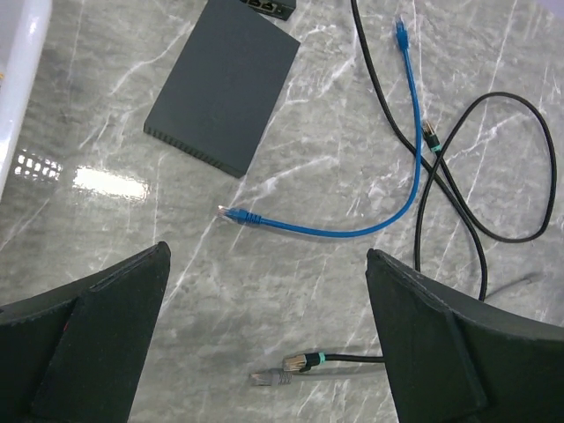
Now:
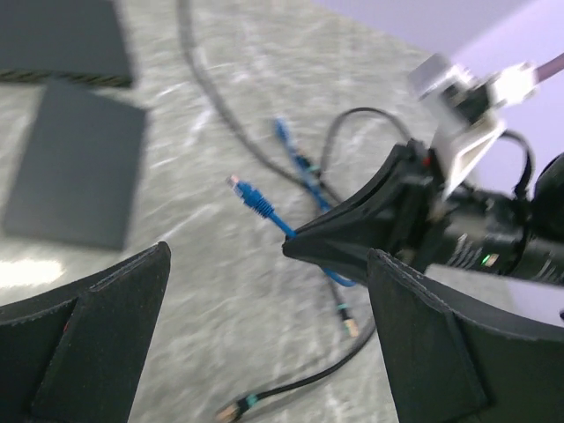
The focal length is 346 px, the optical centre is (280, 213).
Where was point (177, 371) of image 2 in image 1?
[261, 306]
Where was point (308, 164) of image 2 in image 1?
[435, 143]
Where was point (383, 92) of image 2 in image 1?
[538, 86]
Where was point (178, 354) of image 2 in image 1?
[266, 291]
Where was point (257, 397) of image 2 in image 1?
[326, 357]
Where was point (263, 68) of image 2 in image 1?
[418, 29]
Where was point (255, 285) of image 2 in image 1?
[351, 249]
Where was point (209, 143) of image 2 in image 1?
[344, 94]
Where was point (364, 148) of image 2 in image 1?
[498, 143]
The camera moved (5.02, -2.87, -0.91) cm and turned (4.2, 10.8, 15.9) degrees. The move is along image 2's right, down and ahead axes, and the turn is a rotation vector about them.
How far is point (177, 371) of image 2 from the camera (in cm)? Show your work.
Match in image 1: (261, 306)
Lens distortion: small
Corrected for the turn = (261, 306) rotated by (-4.2, -10.8, -15.9) degrees = (225, 347)
Parallax in x = 225 - 177 = 48 px
Pixels from centre = 225 - 280 = -55 px
Depth = (focal length * move right - pixels from centre * move ahead) / parallax = (346 * 5.02 - (-55) * (-0.91)) / 48 = (1736.92 - 50.05) / 48 = 1686.87 / 48 = 35.1 cm
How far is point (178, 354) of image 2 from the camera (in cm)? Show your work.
Match in image 1: (266, 291)
Lens distortion: small
Corrected for the turn = (266, 291) rotated by (-4.2, -10.8, -15.9) degrees = (226, 330)
Parallax in x = 226 - 178 = 48 px
Pixels from centre = 226 - 280 = -54 px
Depth = (focal length * move right - pixels from centre * move ahead) / parallax = (346 * 5.02 - (-54) * (-0.91)) / 48 = (1736.92 - 49.14) / 48 = 1687.78 / 48 = 35.2 cm
